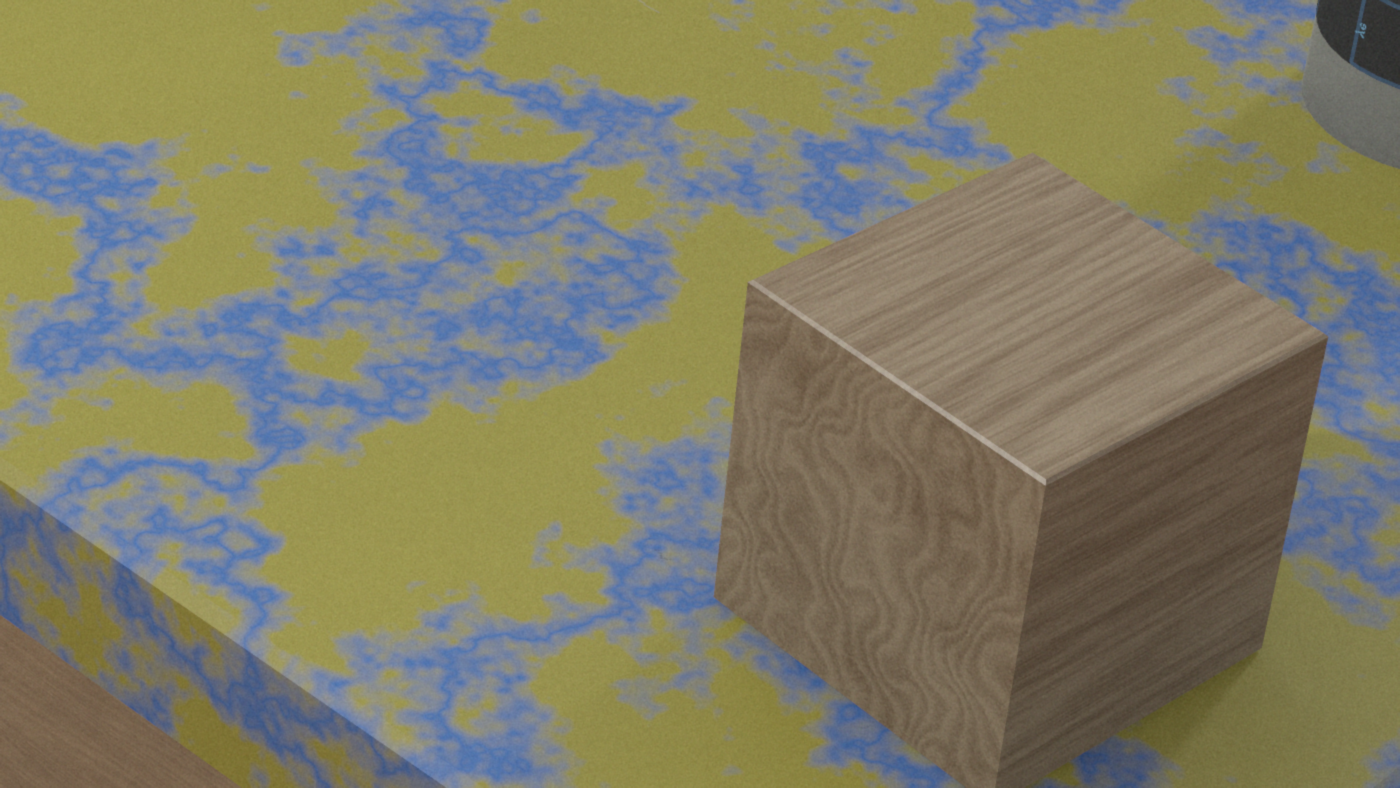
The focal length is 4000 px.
Query: Now find how far the cube at [1012, 469] is from point [607, 180]. Tell me briefly.
Result: Somewhere around 6.4in.
Query: What depth would a depth sensor at the camera report for the cube at [1012, 469]? Tell me briefly.
Result: The cube at [1012, 469] sits about 20.2in away.
Query: If I'm looking through this camera, how far away is point [792, 522]? Tell me briefly.
Result: Maybe 21.7in.
Query: Q: distance between point [792, 522] and point [292, 339]? Tell me briefly.
Result: Around 4.0in.
